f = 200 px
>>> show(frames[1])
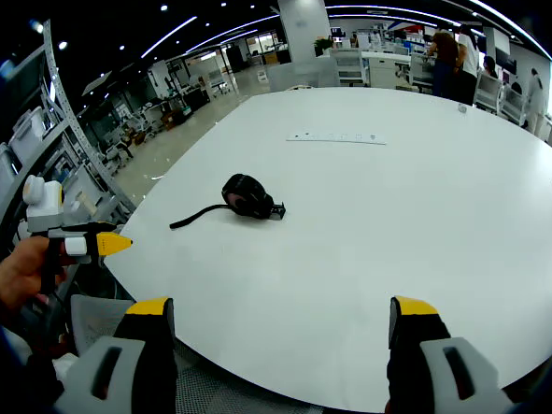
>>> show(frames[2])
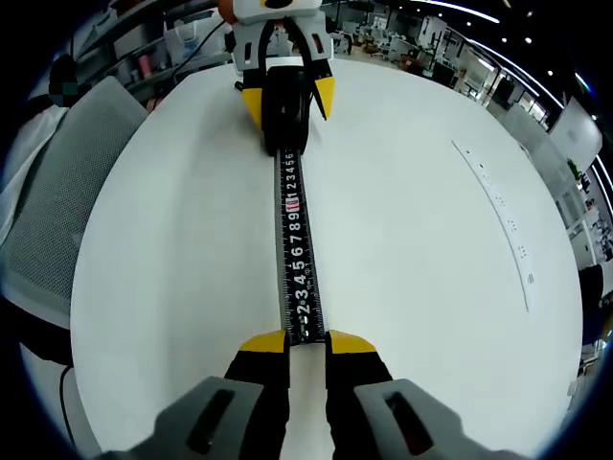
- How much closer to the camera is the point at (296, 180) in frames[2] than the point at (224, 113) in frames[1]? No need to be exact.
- 329 cm
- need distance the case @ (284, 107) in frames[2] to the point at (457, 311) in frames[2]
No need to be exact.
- 24 cm
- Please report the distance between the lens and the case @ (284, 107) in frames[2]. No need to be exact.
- 16 cm
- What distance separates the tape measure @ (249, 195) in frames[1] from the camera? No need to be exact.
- 35 cm
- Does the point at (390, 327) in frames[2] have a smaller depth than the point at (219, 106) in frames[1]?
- yes
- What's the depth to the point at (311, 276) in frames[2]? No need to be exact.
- 13 cm
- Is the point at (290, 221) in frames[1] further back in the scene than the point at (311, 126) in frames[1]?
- no
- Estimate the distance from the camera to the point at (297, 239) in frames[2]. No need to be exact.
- 14 cm
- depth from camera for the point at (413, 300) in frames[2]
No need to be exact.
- 14 cm
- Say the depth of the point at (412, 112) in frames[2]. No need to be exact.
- 29 cm
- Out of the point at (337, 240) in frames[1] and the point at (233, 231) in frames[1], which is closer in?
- the point at (337, 240) in frames[1]
